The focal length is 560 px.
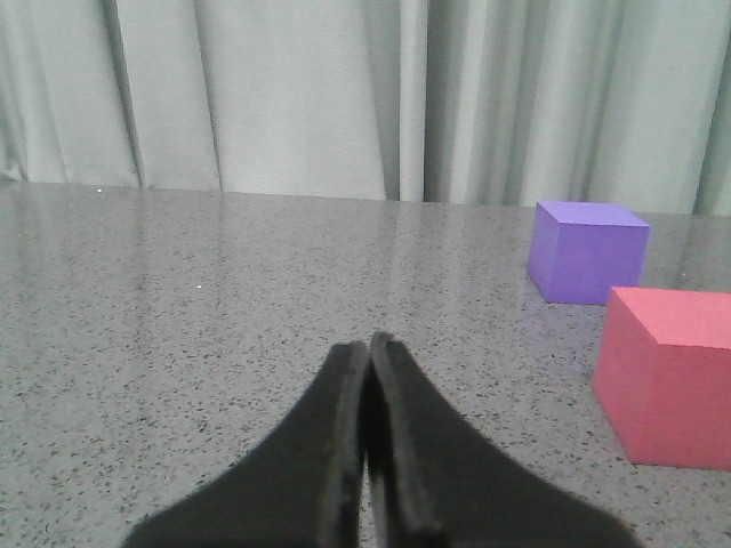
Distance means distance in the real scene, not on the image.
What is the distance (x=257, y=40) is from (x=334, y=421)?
0.603 meters

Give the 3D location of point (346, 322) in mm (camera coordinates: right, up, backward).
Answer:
(-13, -47, -358)

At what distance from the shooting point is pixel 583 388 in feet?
0.972

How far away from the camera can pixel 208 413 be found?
0.266m

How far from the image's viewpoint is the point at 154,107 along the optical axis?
0.630 m

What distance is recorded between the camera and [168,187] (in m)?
0.669

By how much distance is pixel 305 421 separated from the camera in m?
0.078

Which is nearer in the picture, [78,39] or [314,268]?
[314,268]

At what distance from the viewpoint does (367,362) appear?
0.105 metres

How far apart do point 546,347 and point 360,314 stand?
118 mm

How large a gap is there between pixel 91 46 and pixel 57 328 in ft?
1.313

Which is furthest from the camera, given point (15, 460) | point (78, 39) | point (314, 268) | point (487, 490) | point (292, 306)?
point (78, 39)

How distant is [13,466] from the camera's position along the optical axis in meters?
0.229

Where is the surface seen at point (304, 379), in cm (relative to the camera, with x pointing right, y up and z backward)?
(-3.3, -6.9, -29.5)

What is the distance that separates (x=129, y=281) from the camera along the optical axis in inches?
16.10

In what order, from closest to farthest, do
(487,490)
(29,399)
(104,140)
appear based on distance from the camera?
(487,490) → (29,399) → (104,140)

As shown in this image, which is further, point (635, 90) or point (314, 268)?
point (635, 90)

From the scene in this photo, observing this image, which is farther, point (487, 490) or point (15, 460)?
point (15, 460)

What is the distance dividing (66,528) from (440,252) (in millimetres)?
350

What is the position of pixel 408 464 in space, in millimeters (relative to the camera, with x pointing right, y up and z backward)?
(5, -26, -68)

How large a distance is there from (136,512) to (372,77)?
20.38 inches

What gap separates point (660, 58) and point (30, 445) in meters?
0.650

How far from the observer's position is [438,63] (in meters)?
0.633
